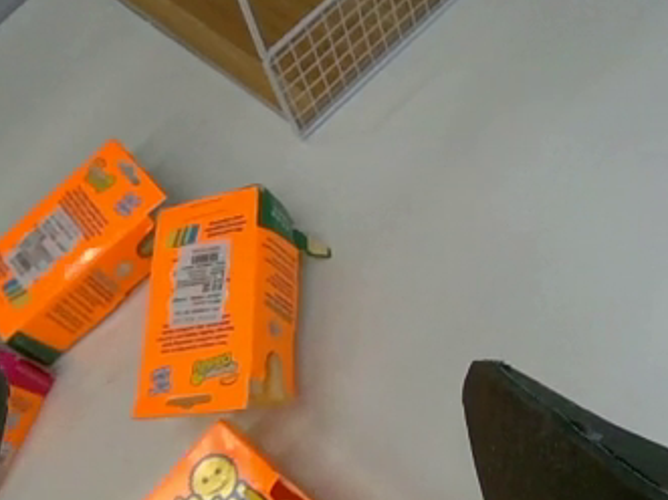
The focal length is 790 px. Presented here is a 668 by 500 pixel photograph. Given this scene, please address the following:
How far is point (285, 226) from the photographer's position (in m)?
0.459

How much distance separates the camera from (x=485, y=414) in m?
0.143

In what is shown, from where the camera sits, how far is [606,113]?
1.585 ft

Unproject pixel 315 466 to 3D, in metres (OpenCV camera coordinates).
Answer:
(-0.010, 0.116, 0.420)

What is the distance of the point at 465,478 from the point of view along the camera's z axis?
0.400m

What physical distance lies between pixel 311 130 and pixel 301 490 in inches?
9.22

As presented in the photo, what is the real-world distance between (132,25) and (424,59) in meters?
0.244

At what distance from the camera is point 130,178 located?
0.479 meters

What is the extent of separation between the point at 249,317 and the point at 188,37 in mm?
269

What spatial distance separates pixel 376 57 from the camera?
21.24 inches

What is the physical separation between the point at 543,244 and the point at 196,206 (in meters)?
0.197

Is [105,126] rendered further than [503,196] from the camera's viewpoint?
Yes

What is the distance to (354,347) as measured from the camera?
0.448 meters

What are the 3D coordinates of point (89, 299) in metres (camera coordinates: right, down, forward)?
(-0.150, 0.030, 0.474)

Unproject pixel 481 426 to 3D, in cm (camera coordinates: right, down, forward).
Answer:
(2.6, 3.2, 14.5)

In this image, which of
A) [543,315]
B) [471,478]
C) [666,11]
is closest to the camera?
[471,478]

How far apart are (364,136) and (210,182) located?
0.347 feet

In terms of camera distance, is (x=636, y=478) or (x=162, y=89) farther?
(x=162, y=89)

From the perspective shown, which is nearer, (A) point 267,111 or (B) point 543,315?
(B) point 543,315

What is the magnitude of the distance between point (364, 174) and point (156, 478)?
0.223m

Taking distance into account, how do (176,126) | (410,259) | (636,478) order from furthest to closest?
(176,126)
(410,259)
(636,478)

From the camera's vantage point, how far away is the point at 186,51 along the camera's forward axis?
23.39 inches

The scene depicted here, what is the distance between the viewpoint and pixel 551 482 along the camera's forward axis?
11.3 cm
